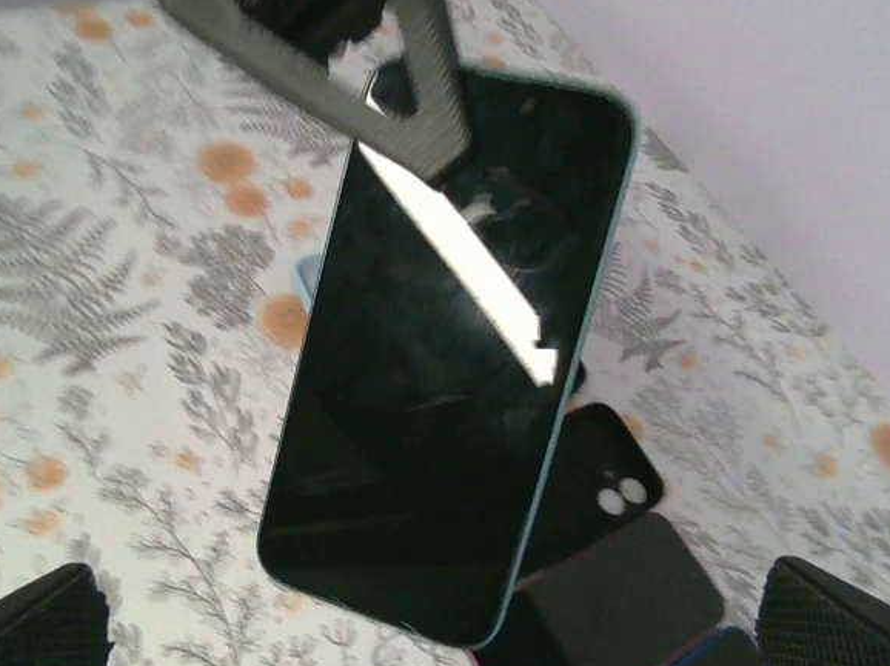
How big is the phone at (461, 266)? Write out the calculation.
Actual size ≈ 14.2 cm
Edge pixels: (369, 616), (512, 76)
Size in the image = √((512 − 369)² + (616 − 76)²) = 559 px
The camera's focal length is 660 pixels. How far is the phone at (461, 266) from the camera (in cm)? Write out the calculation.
Depth = focal length × actual size ÷ size in the image = 660 × 14.2 ÷ 559 = 16.8 cm
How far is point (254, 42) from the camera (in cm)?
15.9
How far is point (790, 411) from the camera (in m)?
0.469
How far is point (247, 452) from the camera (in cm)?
37.5
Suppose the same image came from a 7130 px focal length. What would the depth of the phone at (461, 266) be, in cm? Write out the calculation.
Depth = focal length × actual size ÷ size in the image = 7130 × 14.2 ÷ 559 = 181.1 cm
